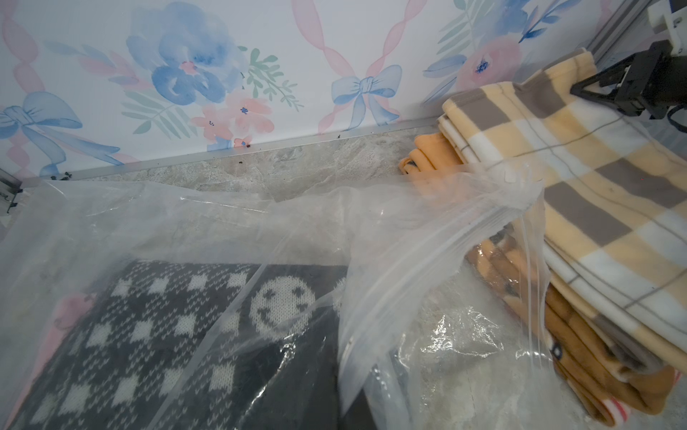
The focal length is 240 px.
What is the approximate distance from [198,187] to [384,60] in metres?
0.401

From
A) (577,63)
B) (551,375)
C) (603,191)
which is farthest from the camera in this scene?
(577,63)

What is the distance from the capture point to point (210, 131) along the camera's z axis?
1.520ft

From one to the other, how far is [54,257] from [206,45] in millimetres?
378

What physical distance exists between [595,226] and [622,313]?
0.325 ft

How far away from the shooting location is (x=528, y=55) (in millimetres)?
505

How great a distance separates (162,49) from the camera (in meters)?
0.349

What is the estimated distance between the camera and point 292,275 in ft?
0.864

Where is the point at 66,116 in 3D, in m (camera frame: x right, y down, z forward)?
(-0.437, -0.154, 0.385)

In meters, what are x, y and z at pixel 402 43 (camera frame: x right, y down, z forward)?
(0.112, -0.290, 0.425)

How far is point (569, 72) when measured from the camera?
42.5 cm

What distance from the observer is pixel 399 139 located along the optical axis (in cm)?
50.8

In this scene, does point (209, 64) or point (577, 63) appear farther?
point (577, 63)

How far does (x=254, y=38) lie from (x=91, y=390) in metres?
0.431

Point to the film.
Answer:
(372,230)

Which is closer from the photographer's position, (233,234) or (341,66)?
(233,234)

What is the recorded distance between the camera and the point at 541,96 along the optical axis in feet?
1.419

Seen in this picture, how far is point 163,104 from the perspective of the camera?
0.407 m
